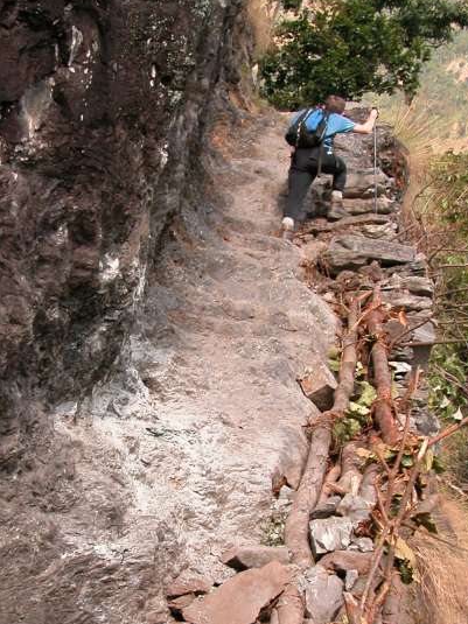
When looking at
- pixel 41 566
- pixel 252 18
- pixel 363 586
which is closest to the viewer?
pixel 41 566

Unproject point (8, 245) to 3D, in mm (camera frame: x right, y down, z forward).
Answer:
(-873, -256, 3170)

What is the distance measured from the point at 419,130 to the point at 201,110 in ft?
18.0

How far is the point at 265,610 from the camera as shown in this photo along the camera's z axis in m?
3.69

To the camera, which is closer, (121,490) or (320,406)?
(121,490)

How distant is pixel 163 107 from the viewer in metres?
4.04

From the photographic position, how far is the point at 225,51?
833 centimetres

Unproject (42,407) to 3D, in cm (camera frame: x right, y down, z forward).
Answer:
(-85, 42, 359)

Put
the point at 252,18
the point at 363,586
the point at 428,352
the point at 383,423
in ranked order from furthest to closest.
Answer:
the point at 252,18 → the point at 428,352 → the point at 383,423 → the point at 363,586

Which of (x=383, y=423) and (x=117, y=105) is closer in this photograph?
(x=117, y=105)

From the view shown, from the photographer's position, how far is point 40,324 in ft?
11.2

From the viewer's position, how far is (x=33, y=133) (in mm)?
3214

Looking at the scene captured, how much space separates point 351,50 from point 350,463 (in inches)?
307

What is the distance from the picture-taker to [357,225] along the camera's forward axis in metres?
7.60

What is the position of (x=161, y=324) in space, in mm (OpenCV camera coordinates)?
(-441, 81, 4978)

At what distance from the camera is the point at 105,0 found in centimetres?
347

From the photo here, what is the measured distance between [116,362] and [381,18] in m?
8.93

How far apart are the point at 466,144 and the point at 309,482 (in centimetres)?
993

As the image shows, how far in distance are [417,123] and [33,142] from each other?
8542 mm

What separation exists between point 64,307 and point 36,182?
1.89 ft

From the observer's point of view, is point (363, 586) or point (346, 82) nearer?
point (363, 586)

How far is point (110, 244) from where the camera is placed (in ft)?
12.4

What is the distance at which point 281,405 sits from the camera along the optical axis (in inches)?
199
